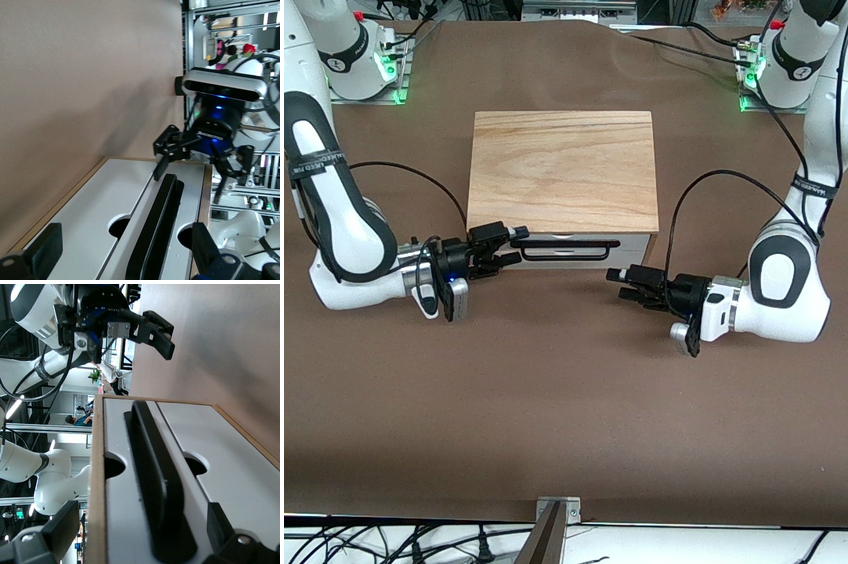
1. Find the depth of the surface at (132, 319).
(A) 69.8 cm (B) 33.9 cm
(B) 33.9 cm
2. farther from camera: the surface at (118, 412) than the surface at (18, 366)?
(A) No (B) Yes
(A) No
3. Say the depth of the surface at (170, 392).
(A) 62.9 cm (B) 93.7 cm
(A) 62.9 cm
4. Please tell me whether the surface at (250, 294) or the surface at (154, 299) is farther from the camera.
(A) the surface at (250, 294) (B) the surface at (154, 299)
(B) the surface at (154, 299)
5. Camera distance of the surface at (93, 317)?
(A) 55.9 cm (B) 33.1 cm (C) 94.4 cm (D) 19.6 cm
(B) 33.1 cm
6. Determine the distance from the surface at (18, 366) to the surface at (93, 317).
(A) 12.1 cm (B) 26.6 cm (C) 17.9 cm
(B) 26.6 cm
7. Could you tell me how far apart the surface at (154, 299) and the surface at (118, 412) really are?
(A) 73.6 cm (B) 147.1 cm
(A) 73.6 cm
